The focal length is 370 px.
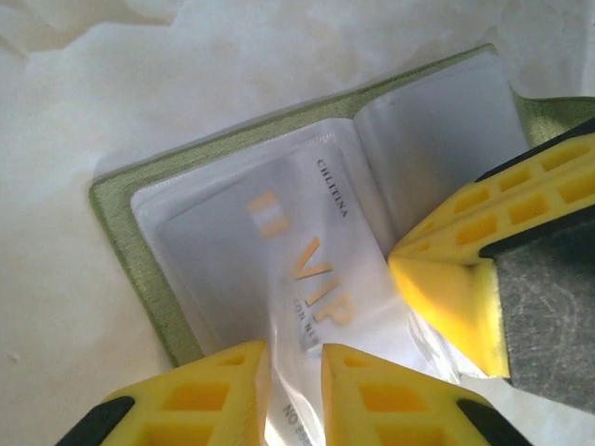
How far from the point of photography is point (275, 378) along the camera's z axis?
0.319 feet

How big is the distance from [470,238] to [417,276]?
0.64 inches

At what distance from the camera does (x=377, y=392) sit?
0.071 meters

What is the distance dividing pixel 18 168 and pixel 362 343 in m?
0.098

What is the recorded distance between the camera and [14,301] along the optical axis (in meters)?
0.077

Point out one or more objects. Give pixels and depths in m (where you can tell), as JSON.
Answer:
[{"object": "clear pocket", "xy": [231, 253]}, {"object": "card holder", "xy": [127, 261], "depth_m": 0.087}, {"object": "white card", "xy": [307, 271], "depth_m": 0.104}]

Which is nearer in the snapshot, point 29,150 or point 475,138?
point 29,150

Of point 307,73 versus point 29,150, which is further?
point 307,73

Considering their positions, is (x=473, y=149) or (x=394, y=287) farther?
(x=473, y=149)

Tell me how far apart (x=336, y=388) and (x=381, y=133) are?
80mm

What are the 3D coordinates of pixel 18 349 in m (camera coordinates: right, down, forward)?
(-0.060, 0.027, 0.077)

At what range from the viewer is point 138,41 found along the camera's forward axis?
91mm

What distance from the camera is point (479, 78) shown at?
148 millimetres

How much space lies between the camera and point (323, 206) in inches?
4.19

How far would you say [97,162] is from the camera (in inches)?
3.37

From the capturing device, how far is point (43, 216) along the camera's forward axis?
0.263 ft

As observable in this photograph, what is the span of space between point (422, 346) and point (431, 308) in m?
0.028

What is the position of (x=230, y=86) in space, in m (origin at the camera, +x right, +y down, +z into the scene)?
(-0.018, -0.037, 0.102)
